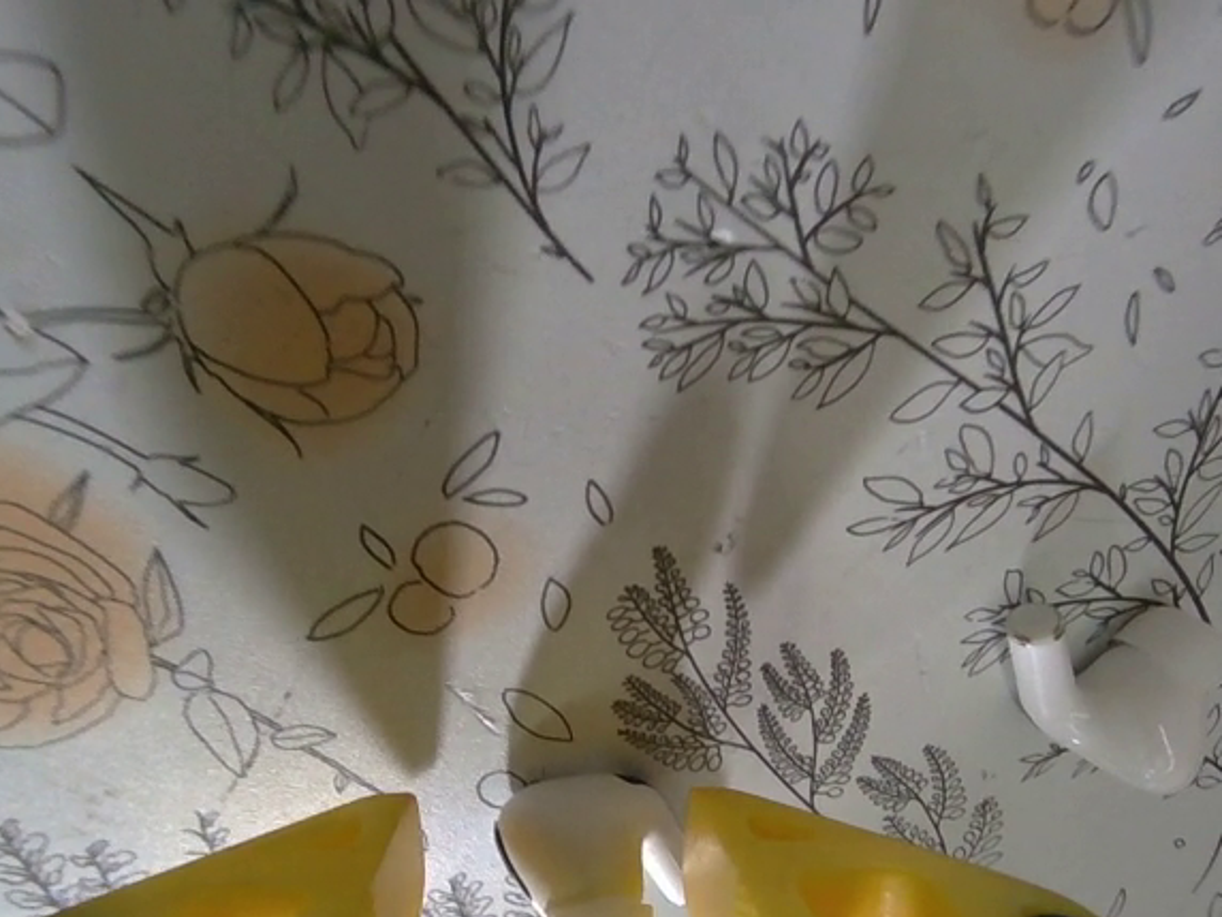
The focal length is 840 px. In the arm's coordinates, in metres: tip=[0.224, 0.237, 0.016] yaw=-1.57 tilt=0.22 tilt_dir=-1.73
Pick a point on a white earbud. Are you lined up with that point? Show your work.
White earbud: pixel (584, 873)
Going straight down, the gripper lands at: (555, 830)
Offset right in the picture: about 0.002 m
Offset up in the picture: about -0.003 m
Picture right, in the arm's axes = (cos(yaw), sin(yaw)) = (cos(-1.57), sin(-1.57)) = (0.001, -1.000)
Picture up, in the arm's axes = (-sin(yaw), cos(yaw)) = (1.000, 0.001)
Move = offset right * picture right + offset up * picture up = 0.002 * (0.001, -1.000) + (-0.003) * (1.000, 0.001) = (-0.003, -0.002) m
New position = tip + move = (0.224, 0.237) + (-0.003, -0.002) = (0.221, 0.235) m
Length of the move = sqrt((-0.003)^2 + (-0.002)^2) = 0.004 m
Lined up (within 0.02 m)? 0.004 < 0.02, so yes
